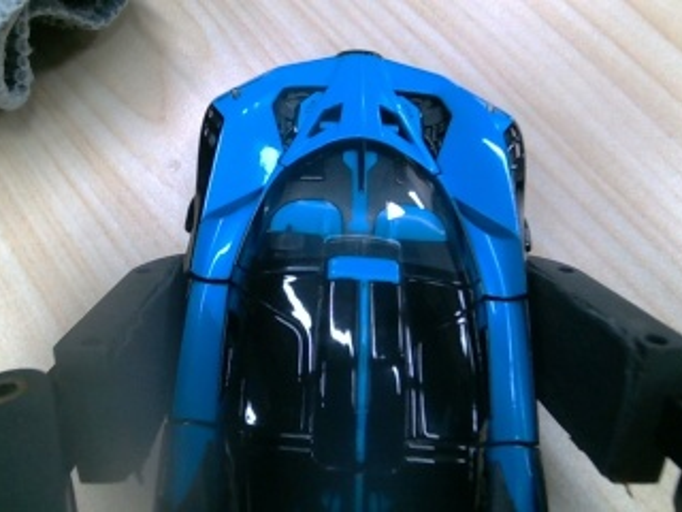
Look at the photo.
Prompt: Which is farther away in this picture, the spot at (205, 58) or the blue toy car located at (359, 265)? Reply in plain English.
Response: The spot at (205, 58) lies farther out.

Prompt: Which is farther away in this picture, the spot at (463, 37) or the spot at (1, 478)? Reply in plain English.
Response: The spot at (463, 37) lies farther out.

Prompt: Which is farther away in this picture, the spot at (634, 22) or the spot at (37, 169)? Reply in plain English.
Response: The spot at (634, 22) lies farther out.

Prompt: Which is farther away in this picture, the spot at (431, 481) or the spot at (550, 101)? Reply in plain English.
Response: The spot at (550, 101) lies farther out.

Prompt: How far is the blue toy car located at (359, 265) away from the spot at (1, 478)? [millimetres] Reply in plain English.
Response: I get 52 mm.

